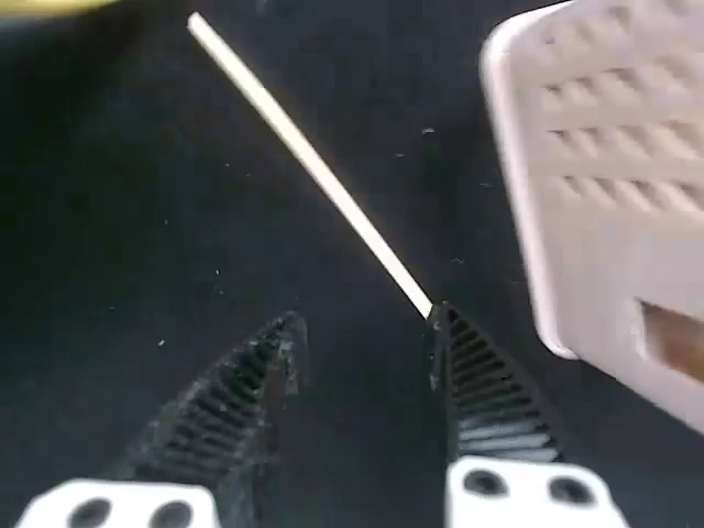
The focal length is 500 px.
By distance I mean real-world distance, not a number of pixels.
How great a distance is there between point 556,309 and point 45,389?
20.1cm

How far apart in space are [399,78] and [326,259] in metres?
0.072

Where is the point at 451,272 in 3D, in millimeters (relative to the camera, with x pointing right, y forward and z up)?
(44, 208, -7)

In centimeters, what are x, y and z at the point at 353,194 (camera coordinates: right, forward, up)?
(0.3, 18.9, 2.4)

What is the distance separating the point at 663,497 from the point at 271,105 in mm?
289

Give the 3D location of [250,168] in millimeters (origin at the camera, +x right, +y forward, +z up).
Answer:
(-34, 177, 31)

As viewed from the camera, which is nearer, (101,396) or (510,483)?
(510,483)

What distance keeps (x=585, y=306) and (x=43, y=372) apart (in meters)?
0.199

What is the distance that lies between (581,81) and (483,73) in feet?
0.163

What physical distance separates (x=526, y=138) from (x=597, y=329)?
7.8cm

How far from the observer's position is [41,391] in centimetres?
17.5

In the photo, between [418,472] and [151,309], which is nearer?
[151,309]

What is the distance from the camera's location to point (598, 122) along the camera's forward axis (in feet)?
0.487

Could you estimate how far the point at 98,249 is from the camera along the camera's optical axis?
170 mm

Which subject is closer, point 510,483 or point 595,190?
point 510,483

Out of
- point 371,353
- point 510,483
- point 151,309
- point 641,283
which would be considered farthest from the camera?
point 371,353

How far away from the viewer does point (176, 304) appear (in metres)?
0.180

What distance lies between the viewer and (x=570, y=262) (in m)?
0.191

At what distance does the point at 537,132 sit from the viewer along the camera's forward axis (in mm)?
180

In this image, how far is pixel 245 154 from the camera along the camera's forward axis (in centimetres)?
17.6

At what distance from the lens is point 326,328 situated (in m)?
0.198

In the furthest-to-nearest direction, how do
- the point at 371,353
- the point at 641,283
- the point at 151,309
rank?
the point at 371,353
the point at 151,309
the point at 641,283

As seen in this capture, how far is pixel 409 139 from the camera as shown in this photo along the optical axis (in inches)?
7.51
